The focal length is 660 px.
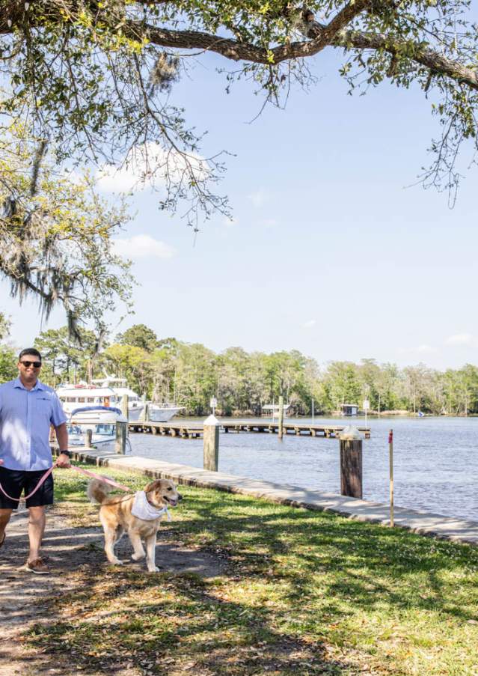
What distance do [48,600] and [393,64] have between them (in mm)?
6853

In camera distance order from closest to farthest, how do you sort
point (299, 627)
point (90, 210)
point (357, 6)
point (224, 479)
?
point (299, 627), point (357, 6), point (224, 479), point (90, 210)

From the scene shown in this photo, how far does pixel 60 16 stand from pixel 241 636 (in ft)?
21.6

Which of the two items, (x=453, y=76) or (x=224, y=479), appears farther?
(x=224, y=479)

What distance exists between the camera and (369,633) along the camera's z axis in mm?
4473

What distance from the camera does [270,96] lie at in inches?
340

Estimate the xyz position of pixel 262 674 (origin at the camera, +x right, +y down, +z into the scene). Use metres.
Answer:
(0.14, 1.92, 3.77)

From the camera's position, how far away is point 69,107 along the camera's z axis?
8.71 meters

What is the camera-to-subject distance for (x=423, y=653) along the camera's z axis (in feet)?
13.7

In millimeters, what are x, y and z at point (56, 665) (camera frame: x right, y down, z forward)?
(-1066, 1914, 3859)

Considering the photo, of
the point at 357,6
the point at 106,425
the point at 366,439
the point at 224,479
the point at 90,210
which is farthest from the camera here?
the point at 366,439

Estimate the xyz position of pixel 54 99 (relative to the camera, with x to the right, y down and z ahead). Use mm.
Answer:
(-2396, -3095, 8570)

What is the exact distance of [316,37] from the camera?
7312 mm

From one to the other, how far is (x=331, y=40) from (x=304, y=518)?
6.16 metres

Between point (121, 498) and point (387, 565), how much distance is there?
2685 mm

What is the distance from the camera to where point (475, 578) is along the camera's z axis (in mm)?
6090

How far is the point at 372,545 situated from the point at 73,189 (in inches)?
449

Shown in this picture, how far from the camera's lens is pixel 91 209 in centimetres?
1597

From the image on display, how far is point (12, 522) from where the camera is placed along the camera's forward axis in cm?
848

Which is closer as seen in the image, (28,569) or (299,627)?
(299,627)

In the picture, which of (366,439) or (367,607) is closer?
(367,607)

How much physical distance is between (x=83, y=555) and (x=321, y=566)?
233 cm

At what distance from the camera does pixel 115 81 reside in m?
8.68
